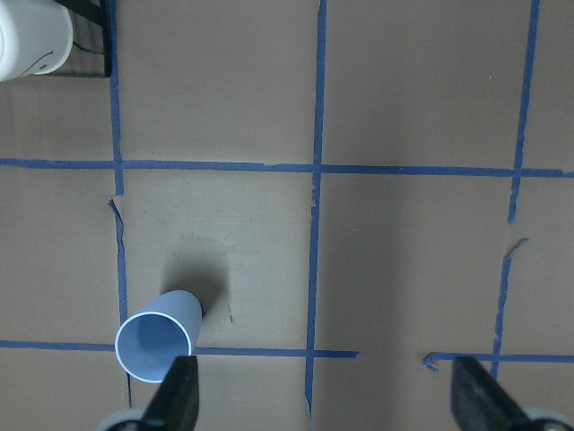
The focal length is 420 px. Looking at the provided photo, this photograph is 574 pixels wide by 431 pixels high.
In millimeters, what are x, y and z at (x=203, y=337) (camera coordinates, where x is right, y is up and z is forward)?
(-112, -156, 540)

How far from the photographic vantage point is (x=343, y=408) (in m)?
0.554

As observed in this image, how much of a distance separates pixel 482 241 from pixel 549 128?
0.154 m

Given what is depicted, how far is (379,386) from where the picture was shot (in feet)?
1.798

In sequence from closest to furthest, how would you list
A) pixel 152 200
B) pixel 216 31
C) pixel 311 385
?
pixel 216 31, pixel 152 200, pixel 311 385

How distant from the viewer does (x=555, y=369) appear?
541mm

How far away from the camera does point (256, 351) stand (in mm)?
542

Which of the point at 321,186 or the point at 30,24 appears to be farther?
the point at 321,186

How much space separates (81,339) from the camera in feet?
1.780

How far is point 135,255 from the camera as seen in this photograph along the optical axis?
1.717ft

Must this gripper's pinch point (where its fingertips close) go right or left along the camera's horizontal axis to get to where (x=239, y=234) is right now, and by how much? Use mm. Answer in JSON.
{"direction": "left", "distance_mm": 74}

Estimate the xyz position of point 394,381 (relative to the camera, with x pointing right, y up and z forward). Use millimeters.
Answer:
(138, -215, 547)

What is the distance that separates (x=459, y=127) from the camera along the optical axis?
49.4 cm

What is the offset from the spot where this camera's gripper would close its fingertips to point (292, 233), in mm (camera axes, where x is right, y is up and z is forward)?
(-8, 37, 357)

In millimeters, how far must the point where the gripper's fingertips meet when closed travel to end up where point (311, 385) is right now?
423

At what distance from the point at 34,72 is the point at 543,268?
60.9 centimetres

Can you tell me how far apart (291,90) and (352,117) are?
0.255 feet

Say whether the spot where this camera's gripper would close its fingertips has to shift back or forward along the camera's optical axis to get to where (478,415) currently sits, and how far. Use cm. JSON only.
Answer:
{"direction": "back", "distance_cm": 3.6}

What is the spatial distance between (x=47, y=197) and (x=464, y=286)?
0.530m

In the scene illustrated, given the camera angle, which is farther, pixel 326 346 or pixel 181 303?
pixel 326 346

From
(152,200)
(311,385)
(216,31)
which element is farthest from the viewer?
(311,385)

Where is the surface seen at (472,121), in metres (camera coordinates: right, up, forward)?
(0.217, 0.113, 0.493)

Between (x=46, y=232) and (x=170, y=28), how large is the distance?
0.959 ft

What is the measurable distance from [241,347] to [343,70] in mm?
368

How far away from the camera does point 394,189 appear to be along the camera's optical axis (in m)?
0.507

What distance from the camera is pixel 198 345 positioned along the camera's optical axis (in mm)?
542

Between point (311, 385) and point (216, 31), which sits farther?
point (311, 385)
